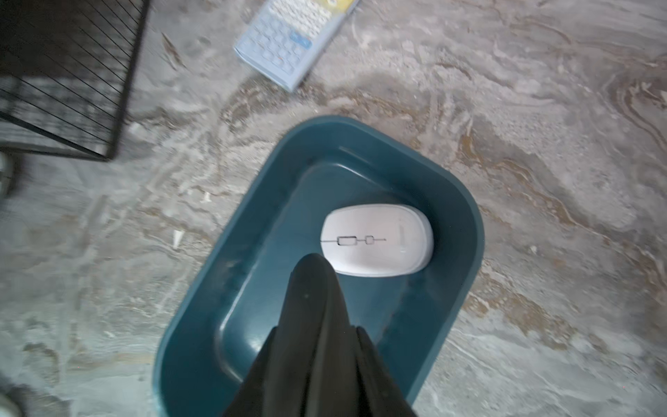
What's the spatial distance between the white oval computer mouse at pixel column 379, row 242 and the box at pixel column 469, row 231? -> Roughly 6.7 cm.
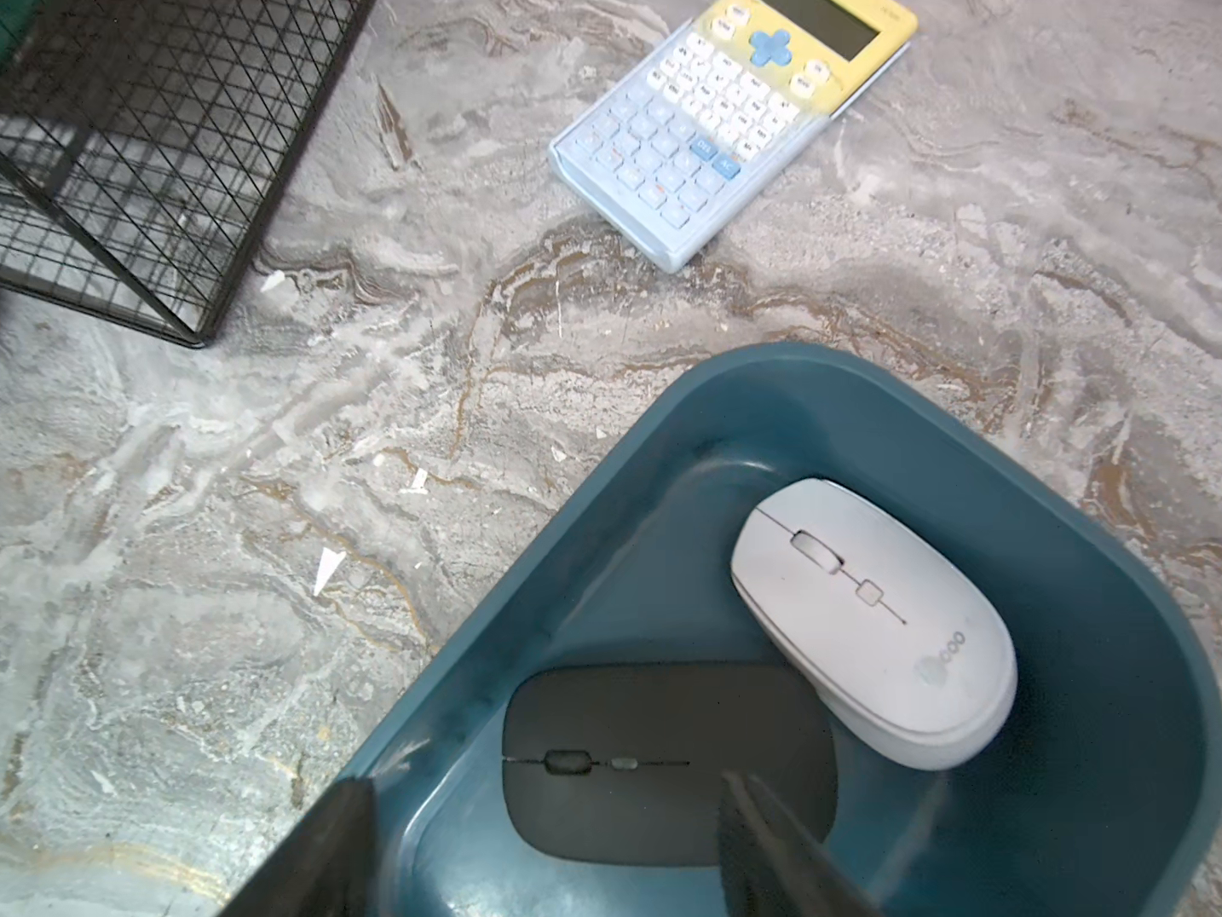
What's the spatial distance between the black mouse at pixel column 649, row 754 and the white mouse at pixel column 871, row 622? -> Roughly 8.3 cm.
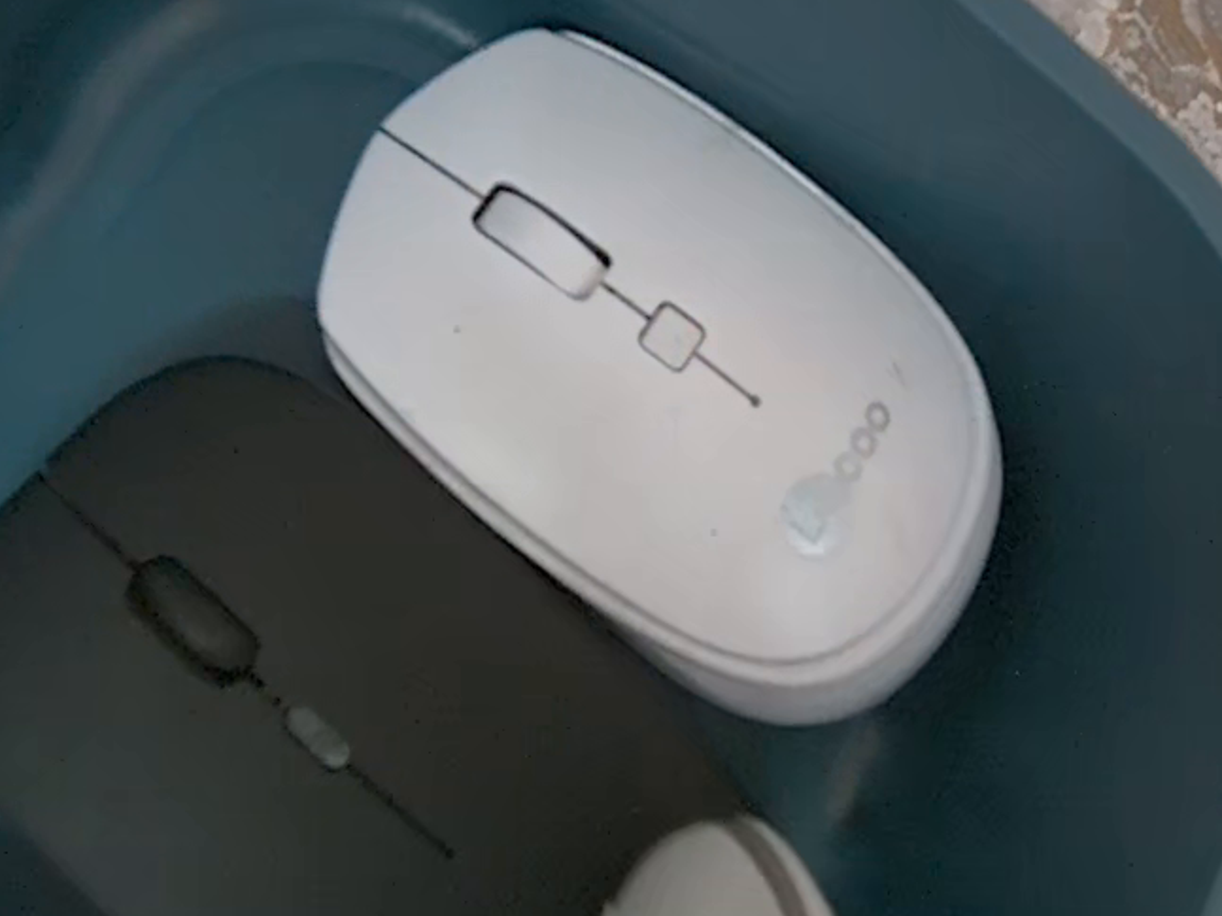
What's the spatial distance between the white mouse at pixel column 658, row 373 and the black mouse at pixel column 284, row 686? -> Roughly 5.5 cm.
